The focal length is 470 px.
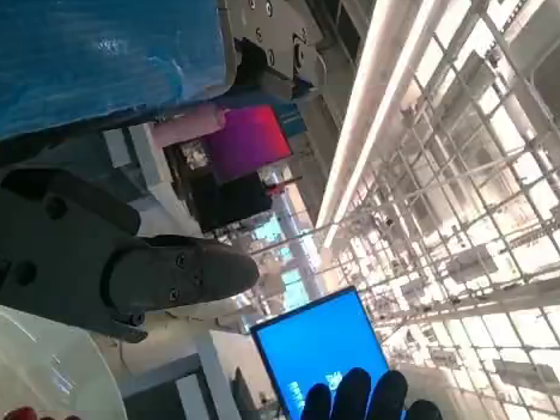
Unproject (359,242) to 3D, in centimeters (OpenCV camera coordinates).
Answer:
(93.4, 38.2, 568.9)

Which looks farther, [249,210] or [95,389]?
[249,210]

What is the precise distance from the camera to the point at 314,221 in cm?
545.9

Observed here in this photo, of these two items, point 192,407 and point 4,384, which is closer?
point 4,384

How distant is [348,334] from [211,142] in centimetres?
86.6

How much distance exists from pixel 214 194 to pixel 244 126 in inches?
12.07

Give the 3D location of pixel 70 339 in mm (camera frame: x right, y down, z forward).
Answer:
(-183, 113, 395)

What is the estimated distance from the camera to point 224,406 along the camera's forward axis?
1188mm

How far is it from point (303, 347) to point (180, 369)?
1.213 ft

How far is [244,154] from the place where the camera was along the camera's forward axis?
1798mm

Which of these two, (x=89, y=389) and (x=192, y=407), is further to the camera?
(x=192, y=407)

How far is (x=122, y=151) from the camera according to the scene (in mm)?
1505

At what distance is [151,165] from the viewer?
148.9 centimetres

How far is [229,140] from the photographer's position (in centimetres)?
179.5

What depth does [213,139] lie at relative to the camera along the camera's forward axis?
179.1cm

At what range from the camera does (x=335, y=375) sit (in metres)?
1.401

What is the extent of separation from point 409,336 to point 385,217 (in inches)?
57.70
